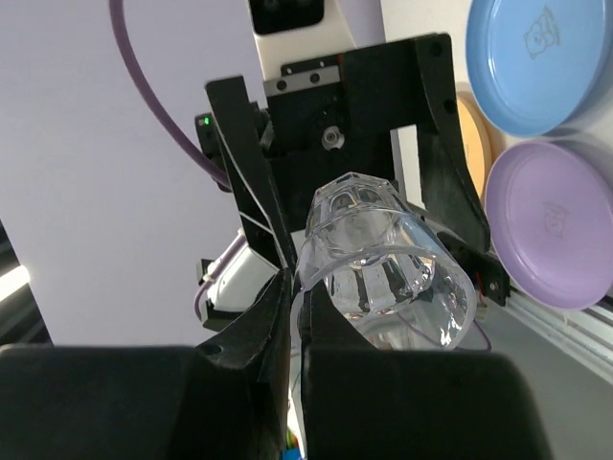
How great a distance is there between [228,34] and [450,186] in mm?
715

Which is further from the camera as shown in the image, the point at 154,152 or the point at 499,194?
the point at 154,152

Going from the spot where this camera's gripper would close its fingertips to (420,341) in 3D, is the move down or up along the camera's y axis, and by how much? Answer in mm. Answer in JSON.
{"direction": "down", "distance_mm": 28}

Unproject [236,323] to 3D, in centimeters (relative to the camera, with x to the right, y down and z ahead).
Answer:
(-1.8, 2.2, 8.8)

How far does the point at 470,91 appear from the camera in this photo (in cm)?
53.5

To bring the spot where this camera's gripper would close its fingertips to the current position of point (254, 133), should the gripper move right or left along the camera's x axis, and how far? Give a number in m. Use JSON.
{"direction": "left", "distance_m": 0.026}

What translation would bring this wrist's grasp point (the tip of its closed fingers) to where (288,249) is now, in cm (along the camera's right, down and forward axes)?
(-0.6, -0.8, 2.7)

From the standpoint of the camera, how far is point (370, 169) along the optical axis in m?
0.246

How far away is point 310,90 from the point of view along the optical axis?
0.220 meters

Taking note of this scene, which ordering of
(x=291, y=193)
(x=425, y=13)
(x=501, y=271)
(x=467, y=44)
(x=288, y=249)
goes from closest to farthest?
(x=288, y=249), (x=291, y=193), (x=467, y=44), (x=501, y=271), (x=425, y=13)

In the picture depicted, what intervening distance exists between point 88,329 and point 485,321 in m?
0.855

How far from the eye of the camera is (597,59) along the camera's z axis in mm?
336

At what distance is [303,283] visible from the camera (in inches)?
4.83

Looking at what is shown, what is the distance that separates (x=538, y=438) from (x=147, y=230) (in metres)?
0.893

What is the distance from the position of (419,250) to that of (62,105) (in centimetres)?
84.9

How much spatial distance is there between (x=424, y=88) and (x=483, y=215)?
0.247ft

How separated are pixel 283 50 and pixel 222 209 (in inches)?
26.28

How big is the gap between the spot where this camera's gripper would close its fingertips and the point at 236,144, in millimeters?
84

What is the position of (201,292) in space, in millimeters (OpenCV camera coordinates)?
(-145, 83, 484)

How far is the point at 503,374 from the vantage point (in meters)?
0.032

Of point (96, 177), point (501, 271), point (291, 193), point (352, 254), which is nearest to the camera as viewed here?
point (352, 254)

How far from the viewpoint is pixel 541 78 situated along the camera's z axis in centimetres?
40.1

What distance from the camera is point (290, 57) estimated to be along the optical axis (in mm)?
214

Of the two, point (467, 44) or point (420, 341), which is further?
point (467, 44)

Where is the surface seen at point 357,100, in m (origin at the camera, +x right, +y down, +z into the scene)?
(0.025, -0.074, 0.218)

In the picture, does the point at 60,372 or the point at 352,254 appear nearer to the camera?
the point at 60,372

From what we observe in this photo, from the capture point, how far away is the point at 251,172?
0.627 feet
